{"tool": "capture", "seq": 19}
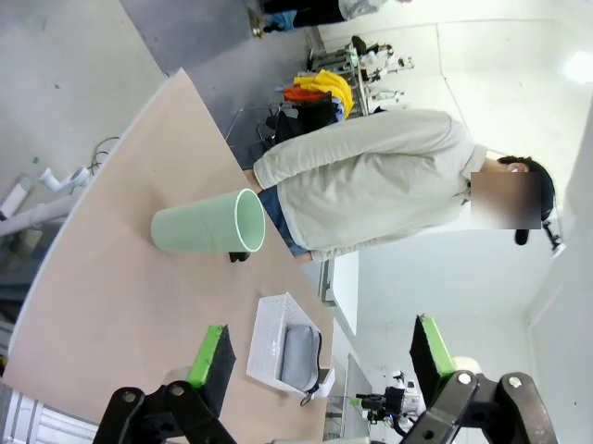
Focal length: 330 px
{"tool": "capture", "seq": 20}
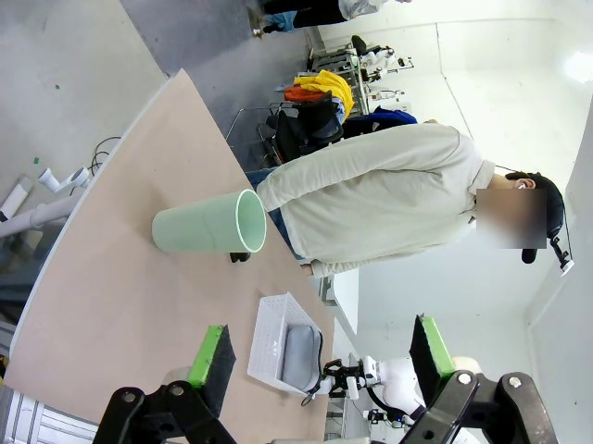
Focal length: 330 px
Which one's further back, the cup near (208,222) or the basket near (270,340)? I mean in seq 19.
The basket.

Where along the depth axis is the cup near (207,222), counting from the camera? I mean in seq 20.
431 millimetres.

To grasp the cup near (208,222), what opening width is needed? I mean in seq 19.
75 millimetres.

